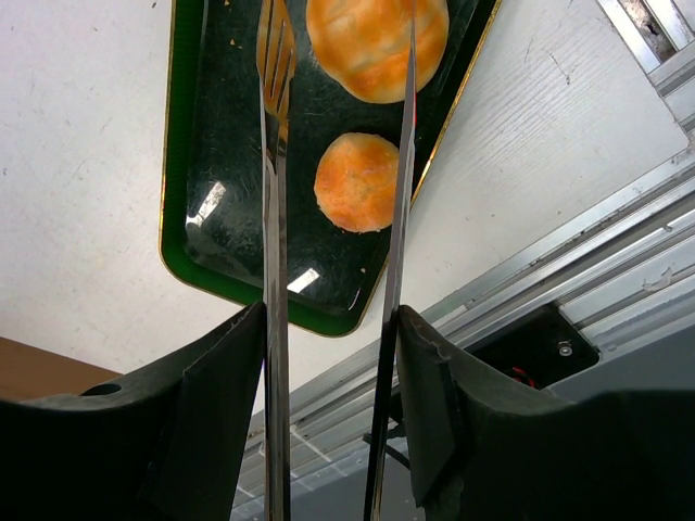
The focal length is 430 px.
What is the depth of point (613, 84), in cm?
25.0
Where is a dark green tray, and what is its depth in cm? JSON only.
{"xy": [211, 246], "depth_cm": 37.1}
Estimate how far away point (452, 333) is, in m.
0.380
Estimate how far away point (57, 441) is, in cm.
4.7
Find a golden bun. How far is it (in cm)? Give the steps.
Location: (358, 167)
Edge pixels: (350, 231), (360, 134)
Span in the image = √((360 − 350)² + (231 − 134)²) = 98 px
True span ≈ 6.5 cm
Depth = focal length × true span / span in the image = 430 × 6.5 / 98 = 28.5 cm
